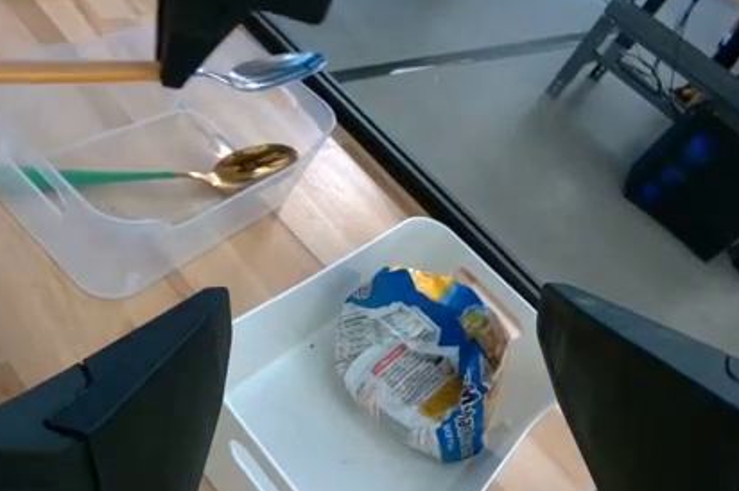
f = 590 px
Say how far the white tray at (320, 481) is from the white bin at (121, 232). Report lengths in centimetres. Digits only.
17.2

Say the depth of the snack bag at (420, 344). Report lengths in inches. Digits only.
12.1

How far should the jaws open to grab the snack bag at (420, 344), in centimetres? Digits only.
8.8

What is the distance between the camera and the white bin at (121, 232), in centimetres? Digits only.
29.2

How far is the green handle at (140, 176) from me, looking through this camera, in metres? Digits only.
0.417

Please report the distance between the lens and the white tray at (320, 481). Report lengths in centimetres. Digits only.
32.0

